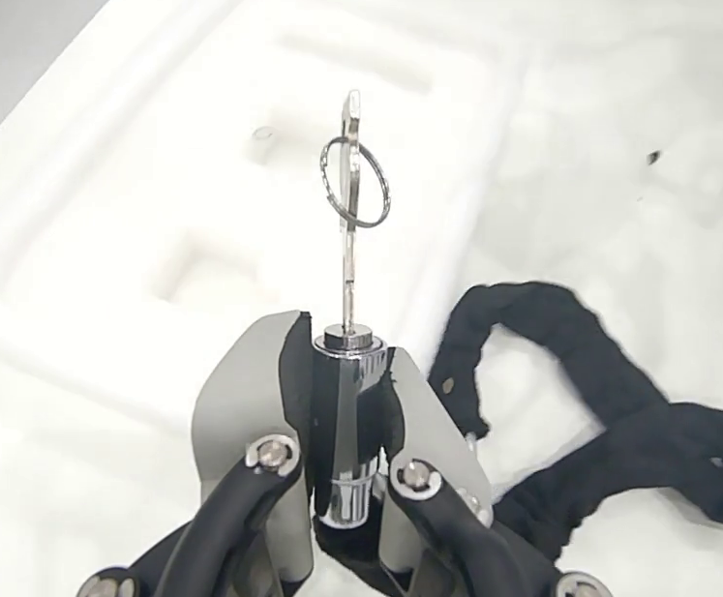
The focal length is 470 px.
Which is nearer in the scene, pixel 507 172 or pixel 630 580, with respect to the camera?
pixel 630 580

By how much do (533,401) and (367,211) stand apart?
0.417ft

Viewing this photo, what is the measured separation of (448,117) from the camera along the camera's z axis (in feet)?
0.932

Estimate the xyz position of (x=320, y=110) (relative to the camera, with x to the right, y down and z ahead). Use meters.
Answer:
(-0.023, -0.107, 0.278)

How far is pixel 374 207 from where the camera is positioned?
0.242m

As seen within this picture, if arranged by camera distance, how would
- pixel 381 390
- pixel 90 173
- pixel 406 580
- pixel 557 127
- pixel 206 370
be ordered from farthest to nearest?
pixel 557 127 → pixel 90 173 → pixel 206 370 → pixel 381 390 → pixel 406 580

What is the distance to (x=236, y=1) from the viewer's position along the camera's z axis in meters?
0.316

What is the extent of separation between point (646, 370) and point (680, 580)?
0.347 feet

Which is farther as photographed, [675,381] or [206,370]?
[675,381]

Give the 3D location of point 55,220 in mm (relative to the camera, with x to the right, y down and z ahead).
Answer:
(-148, -39, 222)

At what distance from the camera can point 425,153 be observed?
10.53 inches

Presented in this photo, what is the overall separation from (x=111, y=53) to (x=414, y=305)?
0.931 feet

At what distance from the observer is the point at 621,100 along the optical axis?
1.221 ft

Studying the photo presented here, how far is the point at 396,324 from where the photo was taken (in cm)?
20.5

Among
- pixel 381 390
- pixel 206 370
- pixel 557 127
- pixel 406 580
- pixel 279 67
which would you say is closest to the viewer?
pixel 406 580

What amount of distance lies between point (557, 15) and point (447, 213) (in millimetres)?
296

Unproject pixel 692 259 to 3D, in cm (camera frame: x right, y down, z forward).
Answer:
(20.9, -2.5, 29.7)

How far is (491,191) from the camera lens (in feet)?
1.006

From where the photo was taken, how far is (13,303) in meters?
0.194

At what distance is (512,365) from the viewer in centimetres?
24.0

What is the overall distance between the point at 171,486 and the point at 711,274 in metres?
0.334

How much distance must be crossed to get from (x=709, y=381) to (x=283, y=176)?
25.8cm

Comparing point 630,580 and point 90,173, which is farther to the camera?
point 90,173
